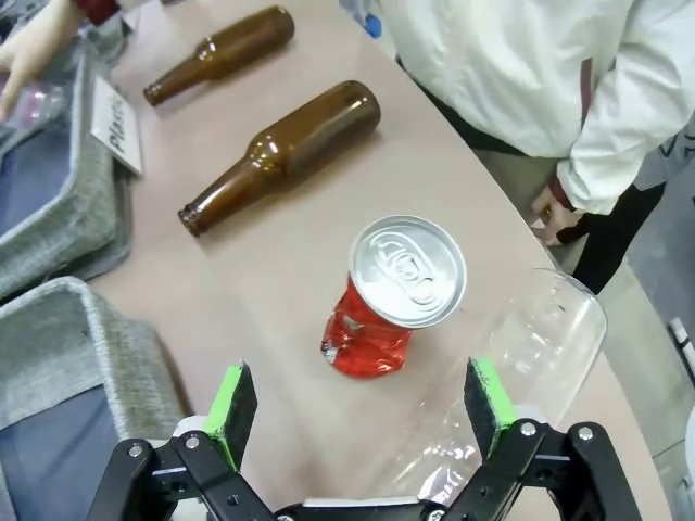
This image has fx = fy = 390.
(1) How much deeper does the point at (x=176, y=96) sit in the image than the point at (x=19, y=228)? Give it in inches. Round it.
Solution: roughly 7 inches
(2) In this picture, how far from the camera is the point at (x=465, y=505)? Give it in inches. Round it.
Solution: roughly 3 inches
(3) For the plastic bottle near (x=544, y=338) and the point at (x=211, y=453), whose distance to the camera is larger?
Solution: the plastic bottle near (x=544, y=338)
